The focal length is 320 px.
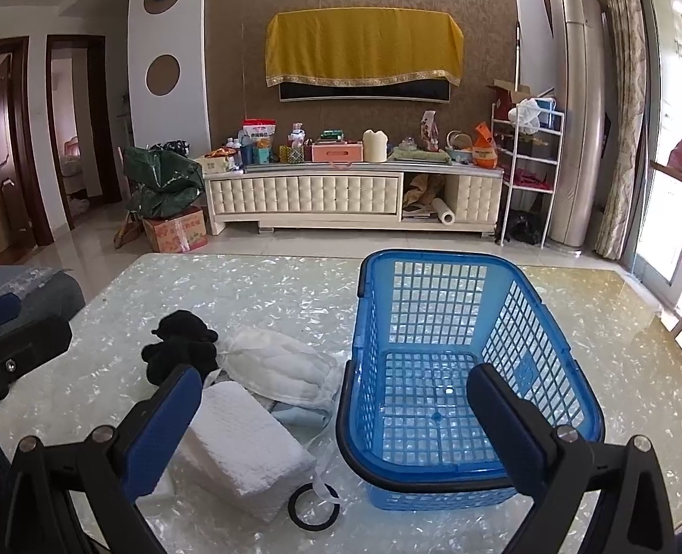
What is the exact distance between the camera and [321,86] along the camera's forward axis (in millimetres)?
1607

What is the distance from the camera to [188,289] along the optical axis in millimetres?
531

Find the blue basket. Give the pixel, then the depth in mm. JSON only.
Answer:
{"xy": [436, 372], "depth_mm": 353}

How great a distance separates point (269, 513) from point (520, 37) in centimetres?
234.9

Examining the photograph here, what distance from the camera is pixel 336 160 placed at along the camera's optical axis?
1.556m

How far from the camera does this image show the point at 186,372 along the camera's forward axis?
93 millimetres

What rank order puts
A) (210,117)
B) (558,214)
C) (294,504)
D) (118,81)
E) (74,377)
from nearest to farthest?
(294,504), (74,377), (558,214), (210,117), (118,81)

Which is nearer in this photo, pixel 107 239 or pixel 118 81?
pixel 107 239

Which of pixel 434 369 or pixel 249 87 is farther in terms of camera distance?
pixel 249 87

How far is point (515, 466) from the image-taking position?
2.54 inches

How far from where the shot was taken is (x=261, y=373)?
32.7 centimetres

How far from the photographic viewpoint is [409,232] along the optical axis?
176.9 centimetres

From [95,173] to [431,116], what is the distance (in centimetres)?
368.9

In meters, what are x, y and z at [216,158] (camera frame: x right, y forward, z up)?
(-0.675, 1.541, 0.646)

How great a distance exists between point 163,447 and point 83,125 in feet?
14.118

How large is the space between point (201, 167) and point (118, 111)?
7.318 ft

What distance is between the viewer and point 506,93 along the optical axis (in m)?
1.398

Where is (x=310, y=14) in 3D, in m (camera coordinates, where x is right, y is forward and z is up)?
(-0.172, 1.370, 1.540)
